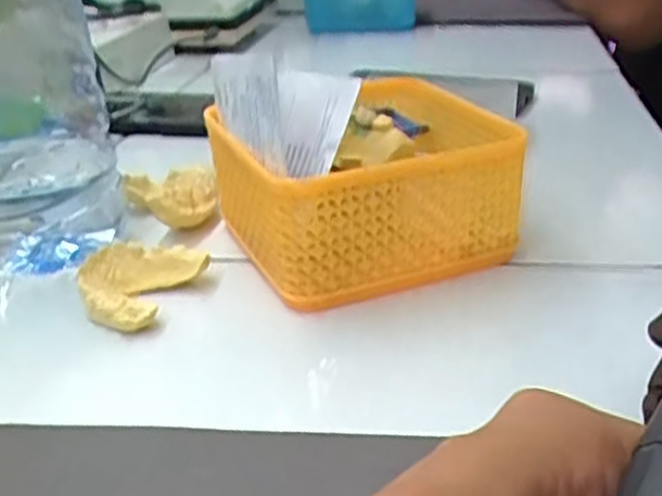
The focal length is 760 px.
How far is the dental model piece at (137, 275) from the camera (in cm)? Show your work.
Opposite edges: (79, 268), (206, 268)
Physical size ≈ 6.0 cm
Size in pixels = 206 - 79 = 127 px
Distance from the camera = focal length * physical size / size in pixels = 760 * 6.0 / 127 = 35.9 cm
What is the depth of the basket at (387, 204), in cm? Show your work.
Opposite edges: (217, 194), (523, 194)
Physical size ≈ 16.1 cm
Size in pixels = 523 - 217 = 306 px
Distance from the camera = focal length * physical size / size in pixels = 760 * 16.1 / 306 = 40.0 cm
